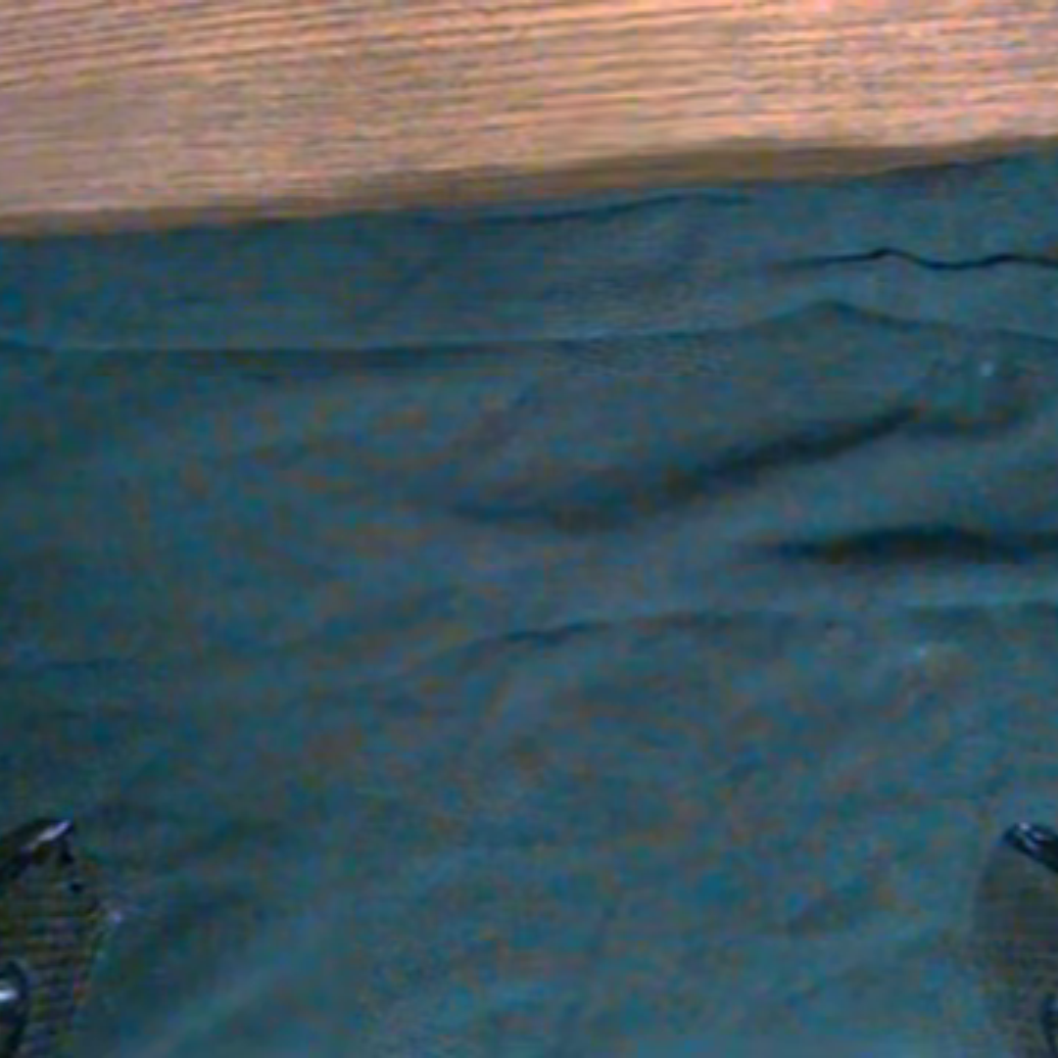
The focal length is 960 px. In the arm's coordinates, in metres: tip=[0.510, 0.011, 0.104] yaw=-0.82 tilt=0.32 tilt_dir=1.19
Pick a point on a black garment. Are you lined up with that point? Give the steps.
Black garment: pixel (539, 571)
Going straight down, the gripper lands at: (609, 620)
Error right in the picture ≈ -0.015 m
Error up in the picture ≈ 0.010 m
Picture right, in the arm's axes = (cos(yaw), sin(yaw)) = (cos(-0.82), sin(-0.82)) = (0.682, -0.731)
Picture up, in the arm's axes = (-sin(yaw), cos(yaw)) = (0.731, 0.682)
Move = error right × picture right + error up × picture up = -0.015 × (0.682, -0.731) + 0.010 × (0.731, 0.682) = (-0.003, 0.018) m
Target = tip + move = (0.510, 0.011) + (-0.003, 0.018) = (0.507, 0.029) m
Length of the move = √((-0.003)² + 0.018²) = 0.018 m
Lined up (within 0.02 m)? 0.018 < 0.02, so yes
